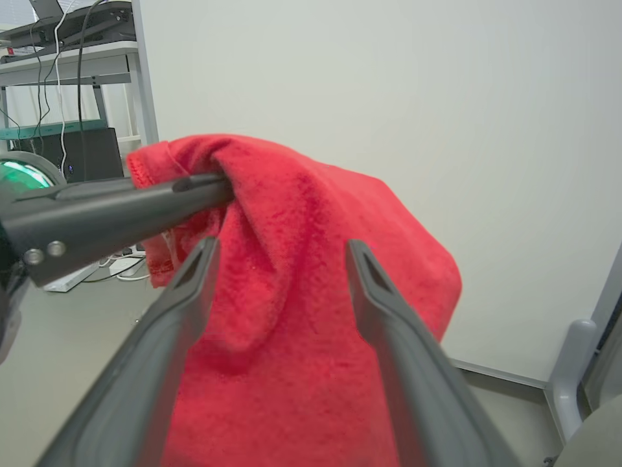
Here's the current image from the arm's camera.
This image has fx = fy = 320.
How far apart are the surface at x=356, y=114 and the surface at x=620, y=439 in real space, point to point in centimeters? Answer: 57.3
depth from camera for the surface at x=459, y=59
Measure in centimeters. Answer: 52.3
The surface at x=19, y=435 — depth in centimeters? Answer: 58.6
How far away does the surface at x=356, y=114 sit from the point where this was shot in centimeters? Answer: 60.9
The surface at x=19, y=64 is how far from the camera in centimeters? Answer: 100.2
How much further away from here is the surface at x=414, y=198 than the surface at x=620, y=439 in centimeters? Answer: 29.6
What depth does the camera see the surface at x=213, y=53 at in centimeters? Answer: 66.0
